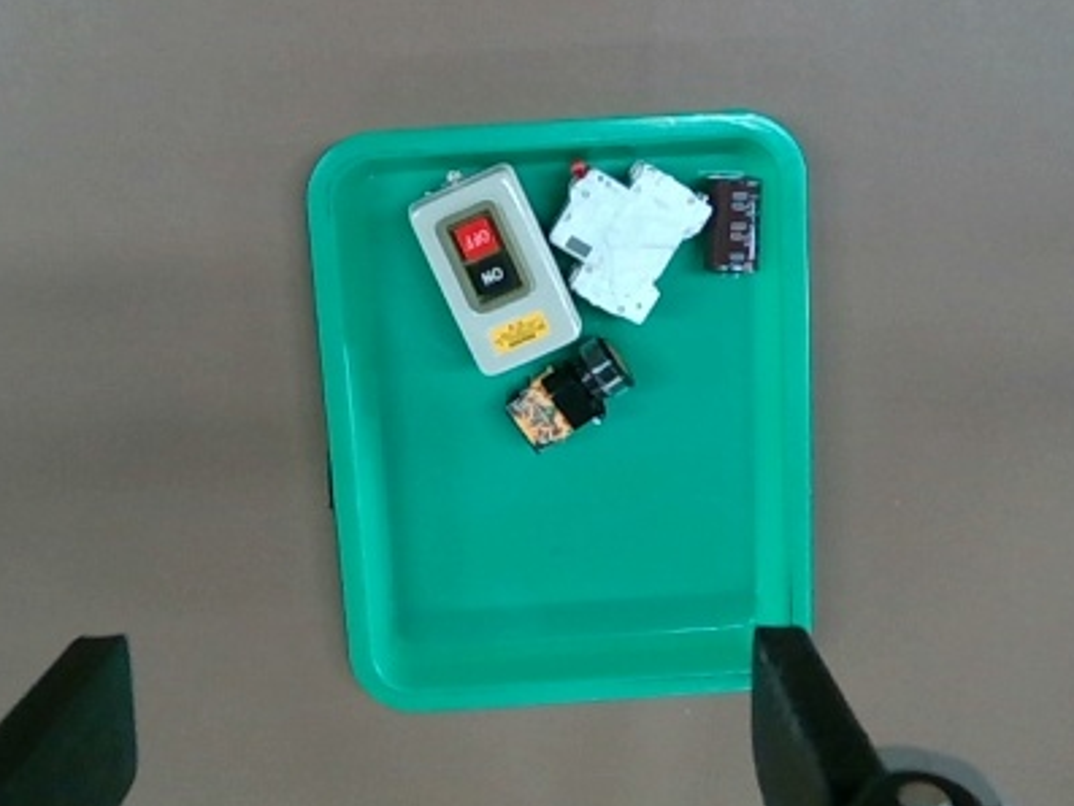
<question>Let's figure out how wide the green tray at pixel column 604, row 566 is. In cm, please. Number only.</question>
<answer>26.5</answer>
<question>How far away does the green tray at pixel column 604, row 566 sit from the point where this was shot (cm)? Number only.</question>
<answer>61.6</answer>
